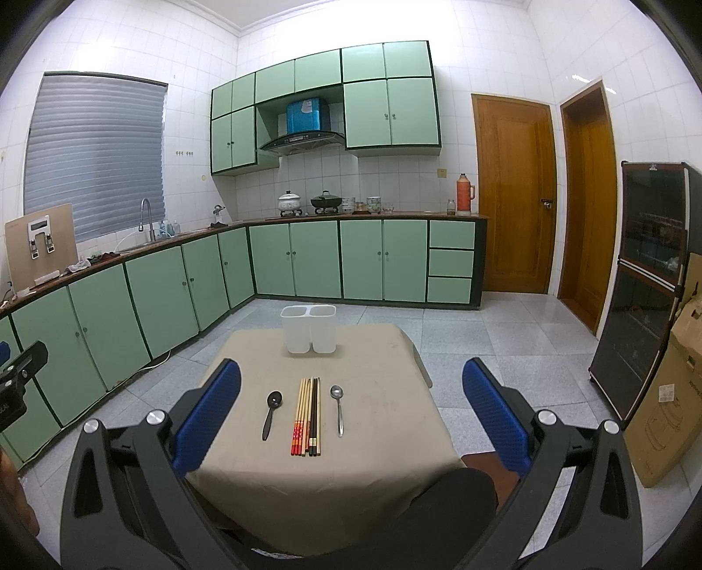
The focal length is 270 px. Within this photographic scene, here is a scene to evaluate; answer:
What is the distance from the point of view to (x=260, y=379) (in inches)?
25.00

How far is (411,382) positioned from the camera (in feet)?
2.011

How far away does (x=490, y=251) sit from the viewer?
238.6 cm

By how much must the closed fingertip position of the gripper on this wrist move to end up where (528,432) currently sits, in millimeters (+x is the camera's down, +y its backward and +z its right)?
(17, 56, 63)

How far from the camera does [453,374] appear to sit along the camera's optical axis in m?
1.372

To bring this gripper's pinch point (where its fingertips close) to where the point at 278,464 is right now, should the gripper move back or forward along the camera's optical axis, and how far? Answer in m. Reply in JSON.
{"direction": "forward", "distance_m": 0.264}

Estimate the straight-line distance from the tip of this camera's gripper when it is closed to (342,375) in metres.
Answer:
0.557

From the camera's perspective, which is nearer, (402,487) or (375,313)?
(402,487)

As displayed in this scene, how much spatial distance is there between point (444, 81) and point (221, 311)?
301.5 centimetres

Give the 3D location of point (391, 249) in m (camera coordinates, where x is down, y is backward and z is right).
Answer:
(-0.305, -2.140, 0.315)

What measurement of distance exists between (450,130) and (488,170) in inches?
20.37

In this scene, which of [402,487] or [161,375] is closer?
[402,487]

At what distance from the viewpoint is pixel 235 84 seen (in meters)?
2.071

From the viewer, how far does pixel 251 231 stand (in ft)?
8.059

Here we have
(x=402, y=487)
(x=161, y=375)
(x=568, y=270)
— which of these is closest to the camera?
(x=402, y=487)

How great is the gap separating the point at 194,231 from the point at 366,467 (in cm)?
246.4

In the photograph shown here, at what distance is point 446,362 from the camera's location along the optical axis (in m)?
1.491

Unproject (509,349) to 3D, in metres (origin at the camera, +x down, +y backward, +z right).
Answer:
(0.404, -1.524, 1.031)

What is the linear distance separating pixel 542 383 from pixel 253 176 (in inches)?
130.91

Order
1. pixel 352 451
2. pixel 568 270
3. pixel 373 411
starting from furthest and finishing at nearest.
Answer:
pixel 568 270
pixel 373 411
pixel 352 451

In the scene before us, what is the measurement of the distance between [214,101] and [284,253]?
78.60 inches

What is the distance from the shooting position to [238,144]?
90.52 inches

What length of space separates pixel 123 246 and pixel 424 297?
2.556 metres

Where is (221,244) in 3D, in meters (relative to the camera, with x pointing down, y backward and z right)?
(-0.376, -2.112, -1.125)

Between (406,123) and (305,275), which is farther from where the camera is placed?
(305,275)

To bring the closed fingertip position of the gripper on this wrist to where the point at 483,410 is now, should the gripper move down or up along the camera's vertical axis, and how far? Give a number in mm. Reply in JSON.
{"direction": "down", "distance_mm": 20}

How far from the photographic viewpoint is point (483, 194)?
223.2 cm
